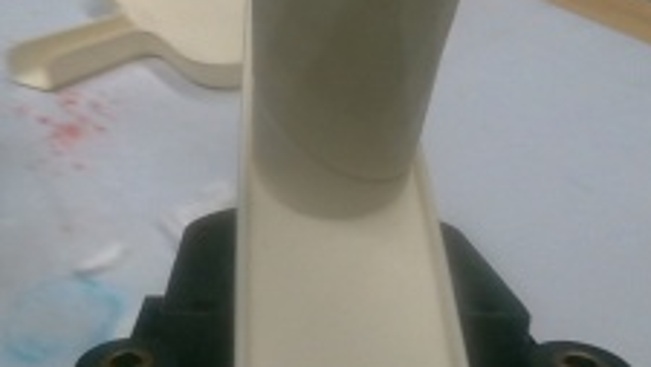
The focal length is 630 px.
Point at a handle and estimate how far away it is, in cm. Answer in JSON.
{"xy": [50, 62], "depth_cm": 36.8}
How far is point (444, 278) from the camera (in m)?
0.083
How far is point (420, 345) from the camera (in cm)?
7.8
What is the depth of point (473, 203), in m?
0.305
